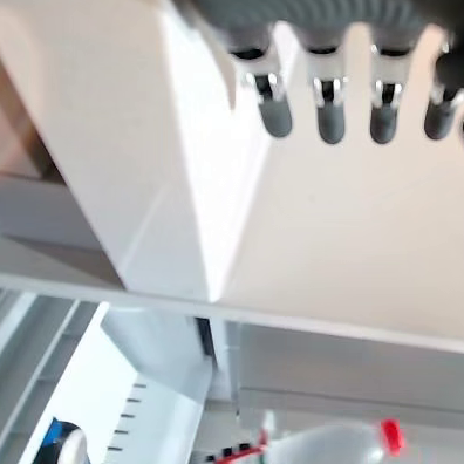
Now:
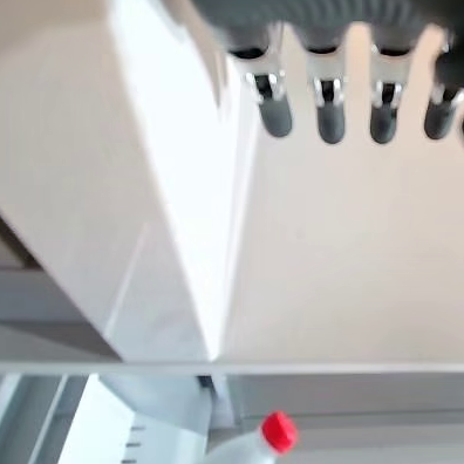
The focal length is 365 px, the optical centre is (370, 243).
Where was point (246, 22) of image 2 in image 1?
on the gripper
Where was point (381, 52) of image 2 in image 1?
on the gripper
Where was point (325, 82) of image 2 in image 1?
on the gripper
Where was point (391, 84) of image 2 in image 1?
on the gripper
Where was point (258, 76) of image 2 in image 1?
on the gripper
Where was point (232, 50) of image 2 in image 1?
on the gripper
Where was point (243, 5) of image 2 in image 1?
on the gripper
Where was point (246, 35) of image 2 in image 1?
on the gripper
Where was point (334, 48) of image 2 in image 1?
on the gripper
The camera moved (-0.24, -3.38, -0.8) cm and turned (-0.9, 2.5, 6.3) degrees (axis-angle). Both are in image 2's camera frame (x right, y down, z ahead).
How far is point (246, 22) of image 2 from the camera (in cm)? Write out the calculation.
Match in image 1: it moves with the camera, so can't triangulate
Depth by eye ≈ 9.0 cm
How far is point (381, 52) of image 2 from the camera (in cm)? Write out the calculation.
Match in image 1: it moves with the camera, so can't triangulate
Depth by eye ≈ 14.8 cm
